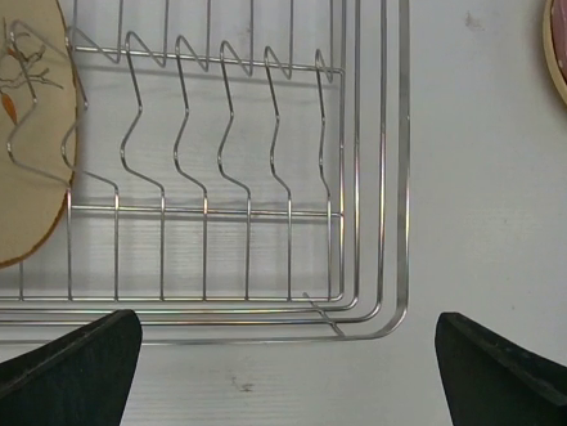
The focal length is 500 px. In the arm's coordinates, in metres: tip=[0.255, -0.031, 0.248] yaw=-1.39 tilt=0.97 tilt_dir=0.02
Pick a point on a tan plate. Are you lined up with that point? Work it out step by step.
Tan plate: at (566, 90)
Going straight down, the gripper lands at: (227, 305)
Gap right in the picture ≈ 0.270 m
Gap up in the picture ≈ 0.177 m
Picture right, in the arm's axes = (cos(yaw), sin(yaw)) = (cos(-1.39), sin(-1.39)) = (0.180, -0.984)
Picture up, in the arm's axes = (-sin(yaw), cos(yaw)) = (0.984, 0.180)
Move = gap right * picture right + gap up * picture up = 0.270 * (0.180, -0.984) + 0.177 * (0.984, 0.180) = (0.223, -0.234) m
New position = tip + move = (0.255, -0.031) + (0.223, -0.234) = (0.478, -0.265) m
Length of the move = sqrt(0.223^2 + (-0.234)^2) = 0.323 m
Lined up (within 0.02 m)? 0.323 >= 0.02, so no
